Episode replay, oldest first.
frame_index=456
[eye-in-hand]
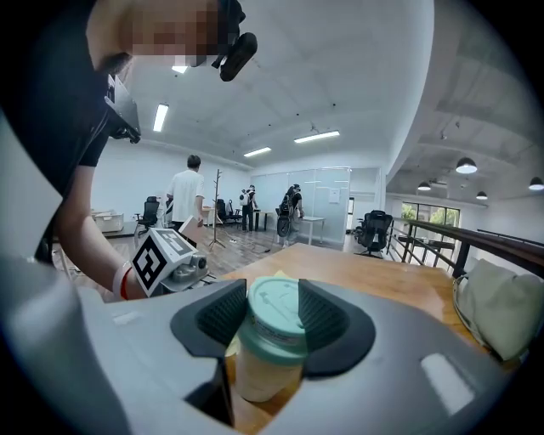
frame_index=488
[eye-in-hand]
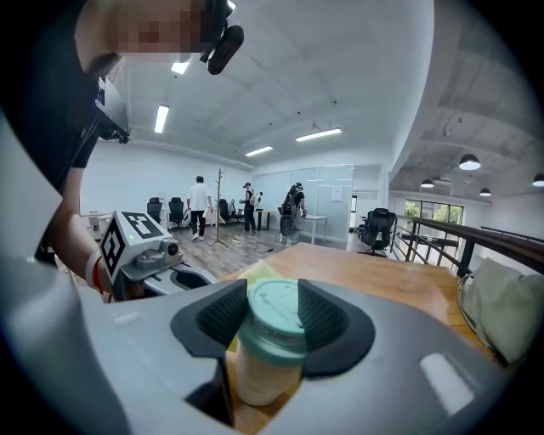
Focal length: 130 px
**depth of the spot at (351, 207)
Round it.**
3.5 metres

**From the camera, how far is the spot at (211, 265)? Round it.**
1.9 metres

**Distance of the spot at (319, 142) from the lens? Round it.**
3.9 metres

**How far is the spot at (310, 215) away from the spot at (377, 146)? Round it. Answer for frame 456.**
3.0 metres

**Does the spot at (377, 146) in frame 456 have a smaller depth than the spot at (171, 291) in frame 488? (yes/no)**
No

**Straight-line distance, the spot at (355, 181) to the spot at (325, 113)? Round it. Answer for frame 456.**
2.5 metres

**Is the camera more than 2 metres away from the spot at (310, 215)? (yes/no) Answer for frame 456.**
Yes

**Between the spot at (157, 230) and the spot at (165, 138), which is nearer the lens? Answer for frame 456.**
The spot at (157, 230)

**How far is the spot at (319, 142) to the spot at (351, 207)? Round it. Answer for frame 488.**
2.4 metres

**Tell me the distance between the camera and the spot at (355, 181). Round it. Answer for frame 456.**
4.0 metres

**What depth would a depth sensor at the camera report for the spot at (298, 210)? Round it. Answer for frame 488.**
2.8 metres

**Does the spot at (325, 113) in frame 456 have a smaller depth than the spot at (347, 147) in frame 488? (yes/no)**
Yes

